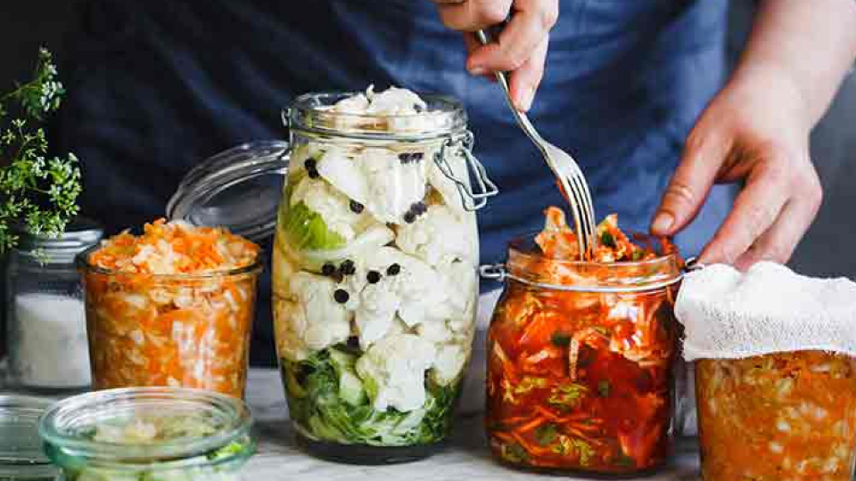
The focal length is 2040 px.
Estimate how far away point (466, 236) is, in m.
1.143
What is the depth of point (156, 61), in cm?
144.1
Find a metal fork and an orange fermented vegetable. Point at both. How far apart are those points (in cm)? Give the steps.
Metal fork: at (559, 169), depth ≈ 118.2 cm
Orange fermented vegetable: at (584, 354), depth ≈ 111.4 cm
Gap across the image ≈ 10.4 cm
Depth gap = 118.2 − 111.4 = 6.8 cm
Total distance = √(gap across the image² + depth gap²) = √(10.4² + 6.8²) = 12.4 cm
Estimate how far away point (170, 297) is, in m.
1.136
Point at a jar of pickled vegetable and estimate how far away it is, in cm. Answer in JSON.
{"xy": [377, 273], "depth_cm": 110.8}
